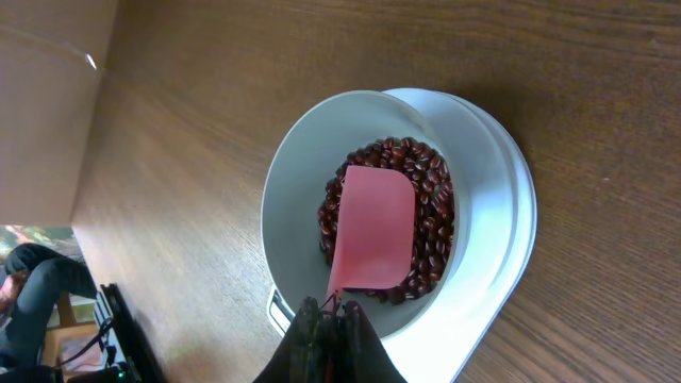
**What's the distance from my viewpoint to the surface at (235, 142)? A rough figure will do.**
39 centimeters

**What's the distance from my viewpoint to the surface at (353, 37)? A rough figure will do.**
29 centimeters

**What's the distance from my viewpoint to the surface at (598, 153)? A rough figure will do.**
17 centimeters

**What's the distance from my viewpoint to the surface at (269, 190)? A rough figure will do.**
21 centimeters

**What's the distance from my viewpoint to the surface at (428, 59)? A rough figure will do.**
24 centimeters

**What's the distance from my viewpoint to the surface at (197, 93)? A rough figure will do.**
46 centimeters

